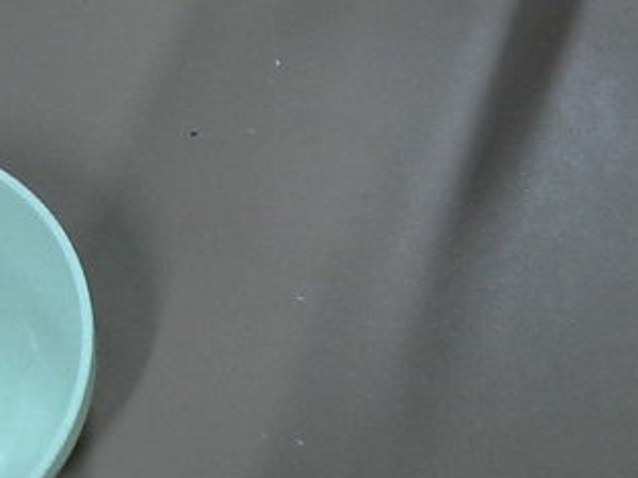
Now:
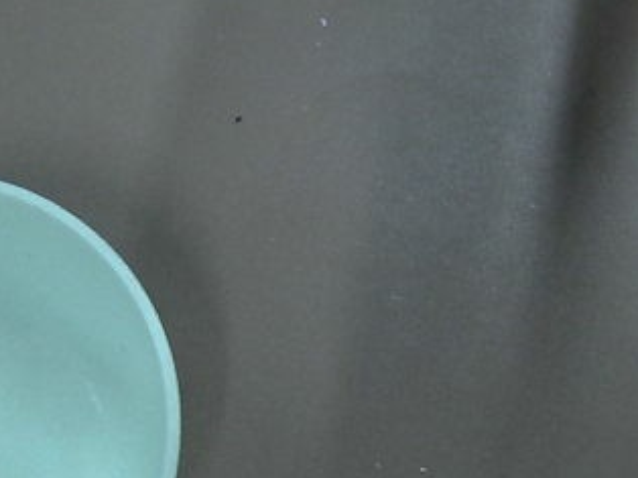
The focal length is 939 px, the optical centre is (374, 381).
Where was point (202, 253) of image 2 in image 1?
[146, 240]
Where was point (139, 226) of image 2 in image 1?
[97, 211]
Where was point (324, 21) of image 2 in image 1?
[278, 62]
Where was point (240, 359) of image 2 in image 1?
[164, 331]
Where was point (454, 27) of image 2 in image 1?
[385, 81]
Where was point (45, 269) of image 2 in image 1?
[9, 234]
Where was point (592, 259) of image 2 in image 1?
[468, 288]
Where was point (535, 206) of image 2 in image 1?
[428, 238]
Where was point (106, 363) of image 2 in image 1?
[49, 318]
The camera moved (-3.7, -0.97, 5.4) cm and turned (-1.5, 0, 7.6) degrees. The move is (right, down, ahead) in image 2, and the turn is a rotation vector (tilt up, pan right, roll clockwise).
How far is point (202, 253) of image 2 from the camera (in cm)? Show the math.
Same point in image 1: (146, 240)
Lens distortion: small
Without the rotation = (146, 240) rotated by (1.5, 0, -7.6) degrees = (127, 246)
Disparity in x = 127 - 202 = -75 px
Pixels from centre = 127 - 374 = -247 px
Depth = (focal length * move right - pixels from centre * move ahead) / disparity = (939 * (-3.7) - (-247) * 5.4) / (-75) = (-3474.3 - (-1333.8)) / (-75) = -2140.5 / (-75) = 28.5 cm
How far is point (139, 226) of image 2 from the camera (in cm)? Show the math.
Same point in image 1: (97, 211)
Lens distortion: small
Without the rotation = (97, 211) rotated by (1.5, 0, -7.6) degrees = (74, 224)
Disparity in x = 74 - 139 = -65 px
Pixels from centre = 74 - 374 = -300 px
Depth = (focal length * move right - pixels from centre * move ahead) / disparity = (939 * (-3.7) - (-300) * 5.4) / (-65) = (-3474.3 - (-1620)) / (-65) = -1854.3 / (-65) = 28.5 cm
